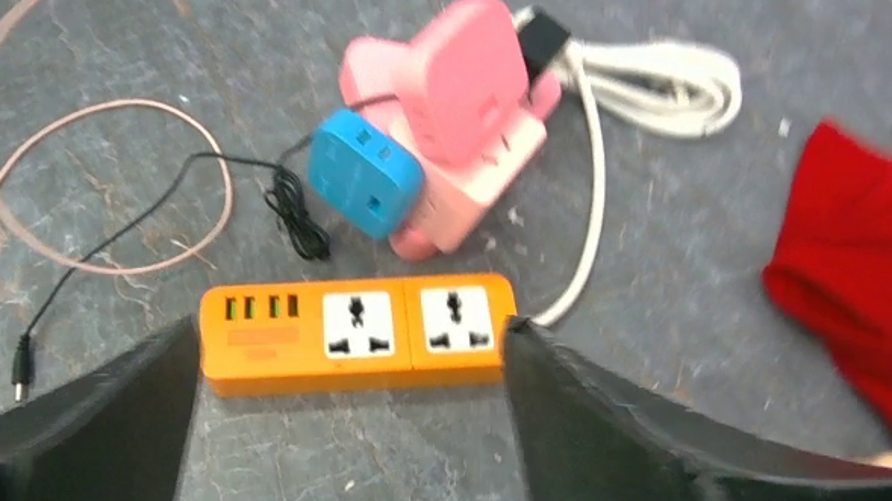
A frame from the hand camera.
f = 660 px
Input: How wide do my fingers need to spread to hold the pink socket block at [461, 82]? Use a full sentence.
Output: The pink socket block at [461, 82] has a width of 6.7 cm.
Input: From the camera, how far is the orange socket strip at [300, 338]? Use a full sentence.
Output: The range from the camera to the orange socket strip at [300, 338] is 32.1 cm.
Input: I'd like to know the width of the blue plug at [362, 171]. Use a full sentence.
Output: The estimated width of the blue plug at [362, 171] is 5.7 cm.
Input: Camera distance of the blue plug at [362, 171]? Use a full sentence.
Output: From where the picture was taken, the blue plug at [362, 171] is about 30.7 cm away.
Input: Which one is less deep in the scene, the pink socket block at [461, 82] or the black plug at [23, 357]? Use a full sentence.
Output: Between the pink socket block at [461, 82] and the black plug at [23, 357], the one more in the foreground is the pink socket block.
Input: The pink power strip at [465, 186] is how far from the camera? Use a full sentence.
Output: The pink power strip at [465, 186] lies at roughly 29.7 cm from the camera.
